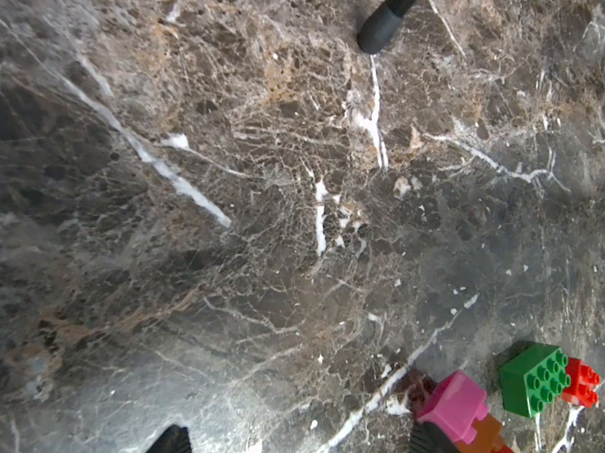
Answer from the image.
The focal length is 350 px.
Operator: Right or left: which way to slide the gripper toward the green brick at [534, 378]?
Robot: That's right.
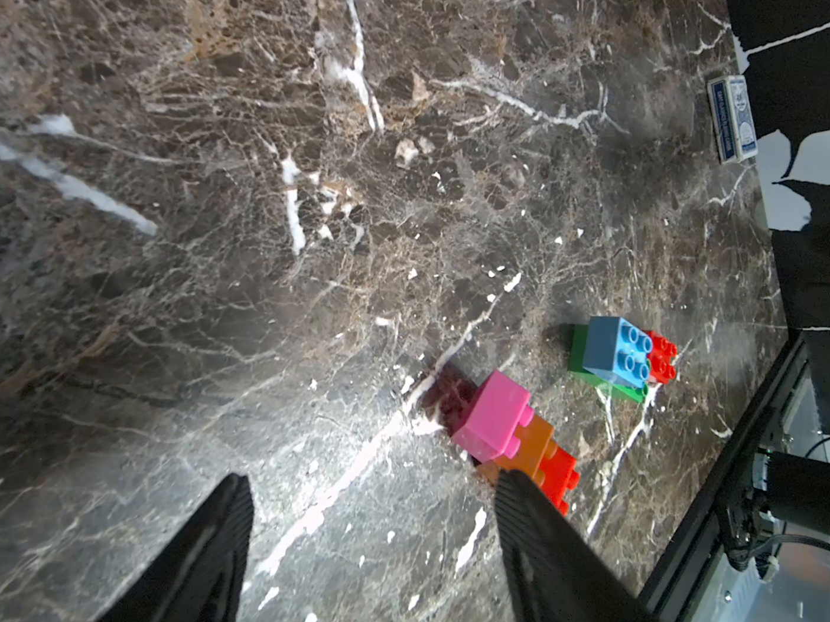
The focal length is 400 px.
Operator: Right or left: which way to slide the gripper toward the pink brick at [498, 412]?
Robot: That's right.
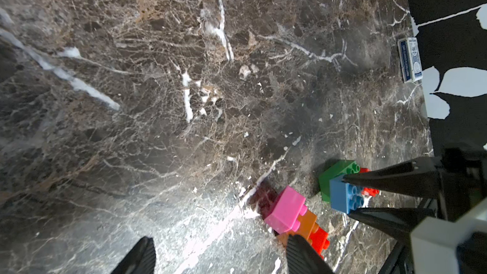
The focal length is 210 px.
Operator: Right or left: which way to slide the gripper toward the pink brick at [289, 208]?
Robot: That's right.
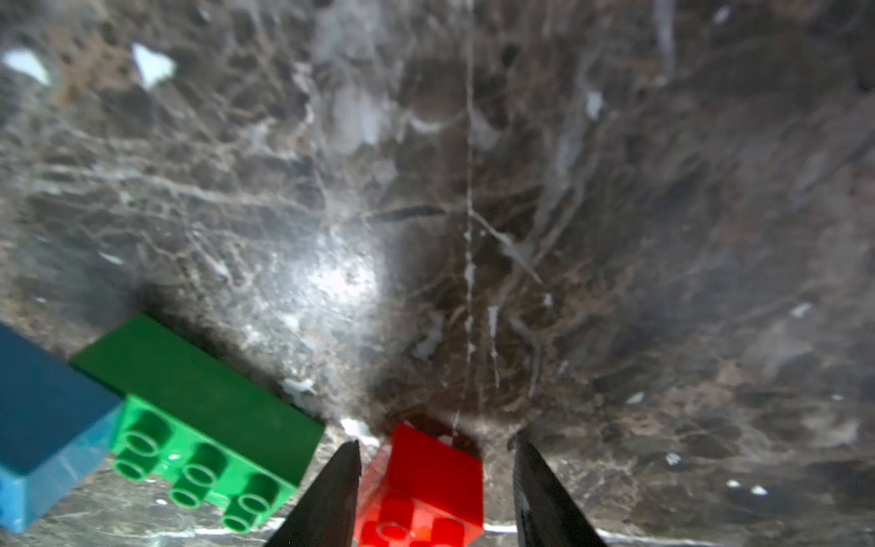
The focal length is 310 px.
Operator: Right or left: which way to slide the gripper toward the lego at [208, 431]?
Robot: That's left.
